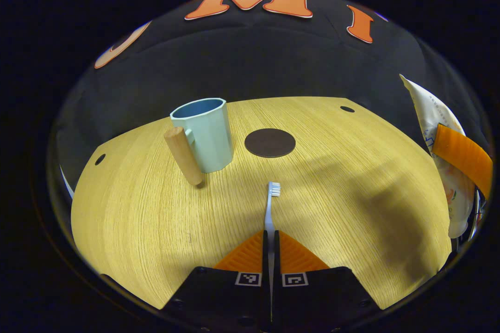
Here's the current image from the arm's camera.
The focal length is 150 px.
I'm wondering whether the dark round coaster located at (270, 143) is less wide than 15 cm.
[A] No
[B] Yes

[B] Yes

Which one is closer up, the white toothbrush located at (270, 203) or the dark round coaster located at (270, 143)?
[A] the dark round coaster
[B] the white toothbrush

[B] the white toothbrush

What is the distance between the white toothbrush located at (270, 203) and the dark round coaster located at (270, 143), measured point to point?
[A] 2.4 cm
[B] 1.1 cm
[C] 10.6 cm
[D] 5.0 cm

[C] 10.6 cm

